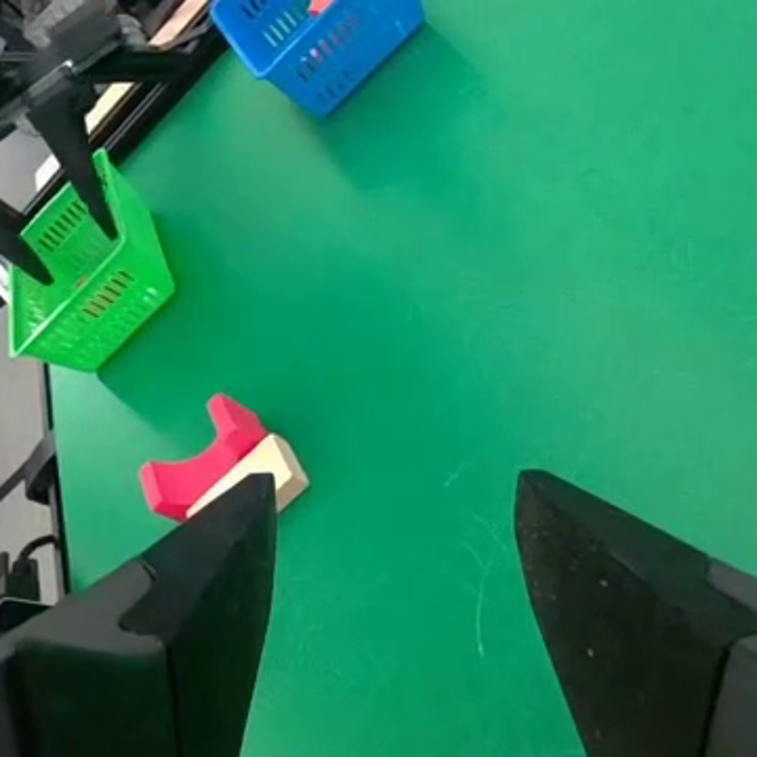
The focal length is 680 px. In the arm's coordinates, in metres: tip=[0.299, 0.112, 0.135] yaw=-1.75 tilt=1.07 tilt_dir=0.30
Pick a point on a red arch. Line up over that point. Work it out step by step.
Red arch: at (194, 467)
Where the gripper would land: (669, 632)
Offset right in the picture: about -0.189 m
Offset up in the picture: about 0.095 m
Picture right, in the arm's axes = (cos(yaw), sin(yaw)) = (cos(-1.75), sin(-1.75)) = (-0.178, -0.984)
Picture up, in the arm's axes = (-sin(yaw), cos(yaw)) = (0.984, -0.178)
Move = offset right * picture right + offset up * picture up = -0.189 * (-0.178, -0.984) + 0.095 * (0.984, -0.178) = (0.127, 0.169) m
Goal = tip + move = (0.299, 0.112) + (0.127, 0.169) = (0.426, 0.281) m
Length of the move = sqrt(0.127^2 + 0.169^2) = 0.211 m
Already lined up (within 0.02 m)? 0.211 >= 0.02, so no
